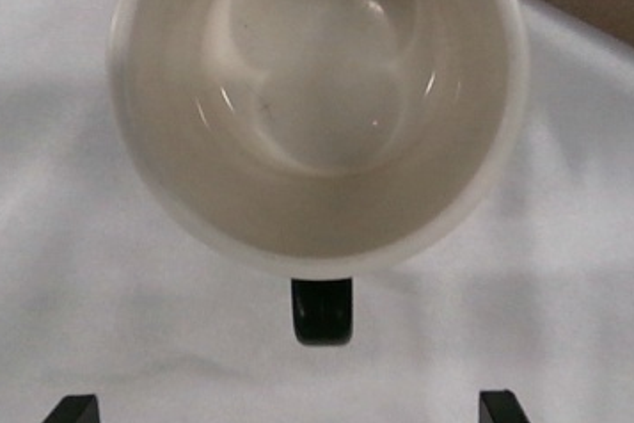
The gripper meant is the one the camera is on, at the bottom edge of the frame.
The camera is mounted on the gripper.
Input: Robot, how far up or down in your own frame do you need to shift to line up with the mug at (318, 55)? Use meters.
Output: 0.085m up
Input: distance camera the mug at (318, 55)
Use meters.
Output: approx. 0.239m
